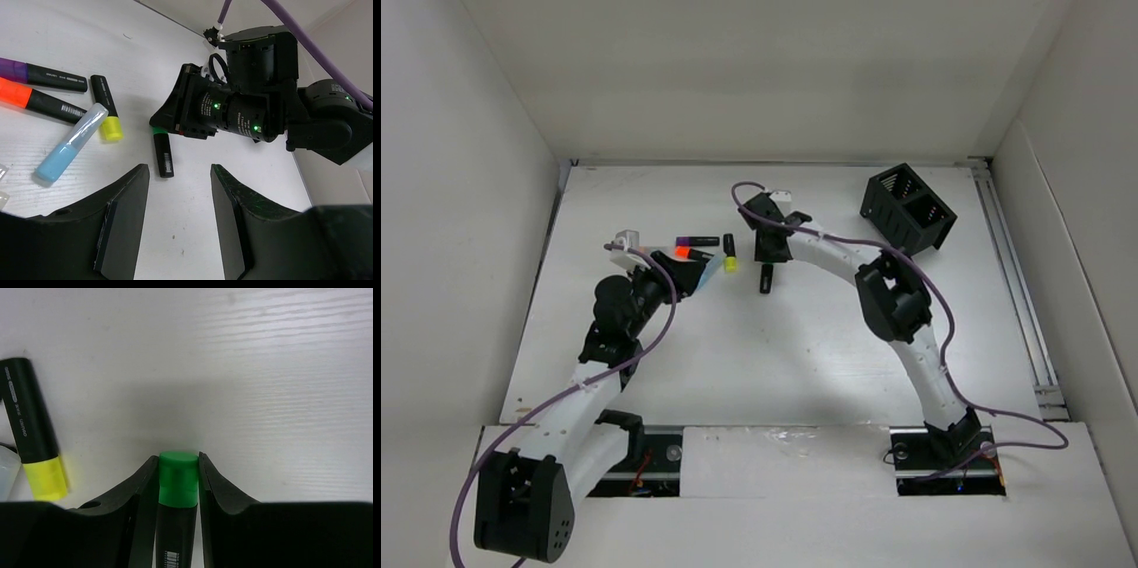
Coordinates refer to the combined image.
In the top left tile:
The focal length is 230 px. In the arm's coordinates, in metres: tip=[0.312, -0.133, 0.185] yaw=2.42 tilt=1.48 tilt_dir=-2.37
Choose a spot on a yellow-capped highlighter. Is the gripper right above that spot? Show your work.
Yellow-capped highlighter: pixel (112, 128)
Where the gripper would land: (84, 219)
Gap right in the image ~ 0.003 m
Gap up in the image ~ 0.121 m
Image right, in the arm's axes = (cos(yaw), sin(yaw)) = (cos(2.42), sin(2.42)) = (-0.751, 0.661)
Image up, in the arm's axes = (-sin(yaw), cos(yaw)) = (-0.661, -0.751)
Move = gap right * image right + gap up * image up = 0.003 * (-0.751, 0.661) + 0.121 * (-0.661, -0.751) = (-0.082, -0.089) m
New position = tip + move = (0.312, -0.133) + (-0.082, -0.089) = (0.230, -0.222) m
Length of the move = sqrt((-0.082)**2 + (-0.089)**2) = 0.121 m
Lined up (within 0.02 m)? 0.121 >= 0.02, so no
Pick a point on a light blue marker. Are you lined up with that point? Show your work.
Light blue marker: pixel (70, 143)
Where the gripper would land: (84, 219)
Gap right in the image ~ -0.042 m
Gap up in the image ~ 0.076 m
Image right, in the arm's axes = (cos(yaw), sin(yaw)) = (cos(2.42), sin(2.42)) = (-0.751, 0.661)
Image up, in the arm's axes = (-sin(yaw), cos(yaw)) = (-0.661, -0.751)
Move = gap right * image right + gap up * image up = -0.042 * (-0.751, 0.661) + 0.076 * (-0.661, -0.751) = (-0.019, -0.085) m
New position = tip + move = (0.312, -0.133) + (-0.019, -0.085) = (0.293, -0.218) m
Length of the move = sqrt((-0.019)**2 + (-0.085)**2) = 0.087 m
Lined up (within 0.02 m)? 0.087 >= 0.02, so no
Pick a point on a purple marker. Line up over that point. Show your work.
Purple marker: pixel (41, 72)
Where the gripper would land: (84, 219)
Gap right in the image ~ -0.099 m
Gap up in the image ~ 0.158 m
Image right, in the arm's axes = (cos(yaw), sin(yaw)) = (cos(2.42), sin(2.42)) = (-0.751, 0.661)
Image up, in the arm's axes = (-sin(yaw), cos(yaw)) = (-0.661, -0.751)
Move = gap right * image right + gap up * image up = -0.099 * (-0.751, 0.661) + 0.158 * (-0.661, -0.751) = (-0.030, -0.184) m
New position = tip + move = (0.312, -0.133) + (-0.030, -0.184) = (0.282, -0.317) m
Length of the move = sqrt((-0.030)**2 + (-0.184)**2) = 0.186 m
Lined up already (within 0.02 m)? 0.186 >= 0.02, so no
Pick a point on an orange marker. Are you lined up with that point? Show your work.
Orange marker: pixel (41, 101)
Where the gripper would land: (84, 219)
Gap right in the image ~ -0.086 m
Gap up in the image ~ 0.119 m
Image right, in the arm's axes = (cos(yaw), sin(yaw)) = (cos(2.42), sin(2.42)) = (-0.751, 0.661)
Image up, in the arm's axes = (-sin(yaw), cos(yaw)) = (-0.661, -0.751)
Move = gap right * image right + gap up * image up = -0.086 * (-0.751, 0.661) + 0.119 * (-0.661, -0.751) = (-0.014, -0.146) m
New position = tip + move = (0.312, -0.133) + (-0.014, -0.146) = (0.298, -0.279) m
Length of the move = sqrt((-0.014)**2 + (-0.146)**2) = 0.147 m
Lined up (within 0.02 m)? 0.147 >= 0.02, so no
